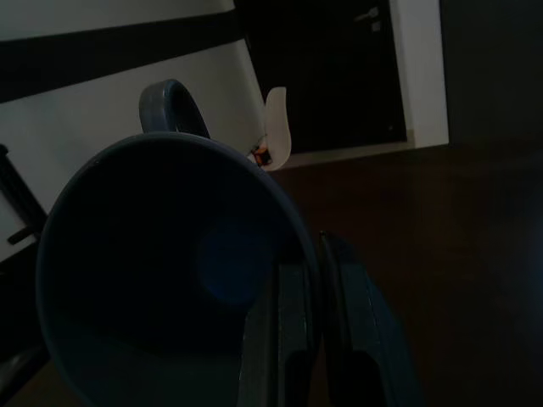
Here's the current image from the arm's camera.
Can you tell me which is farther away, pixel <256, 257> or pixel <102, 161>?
pixel <256, 257>

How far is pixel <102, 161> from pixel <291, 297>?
2.4 inches

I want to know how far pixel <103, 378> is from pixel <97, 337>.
0.5 inches

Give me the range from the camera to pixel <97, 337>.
4.2 inches

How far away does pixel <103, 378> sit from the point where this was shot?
3.9 inches

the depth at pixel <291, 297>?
3.1 inches

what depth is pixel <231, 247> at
5.8 inches

